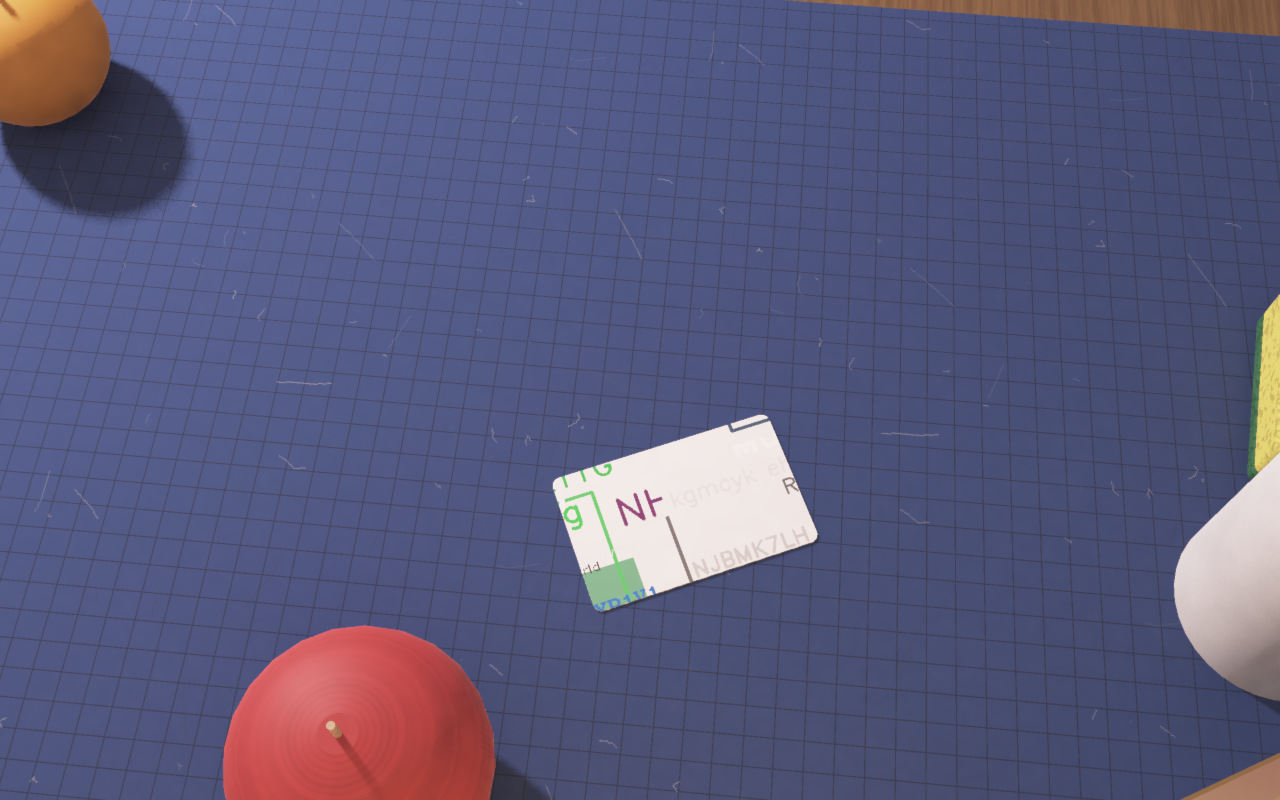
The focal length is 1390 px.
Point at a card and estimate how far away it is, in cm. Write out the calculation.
Pixel: (683, 512)
Edges: (573, 547), (792, 475)
Size in the image = √((792 − 573)² + (547 − 475)²) = 231 px
True size ≈ 8.5 cm
Depth = focal length × true size ÷ size in the image = 1390 × 8.5 ÷ 231 = 51.1 cm
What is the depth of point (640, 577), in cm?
50.0
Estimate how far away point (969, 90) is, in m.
0.60
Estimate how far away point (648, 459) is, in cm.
52.1
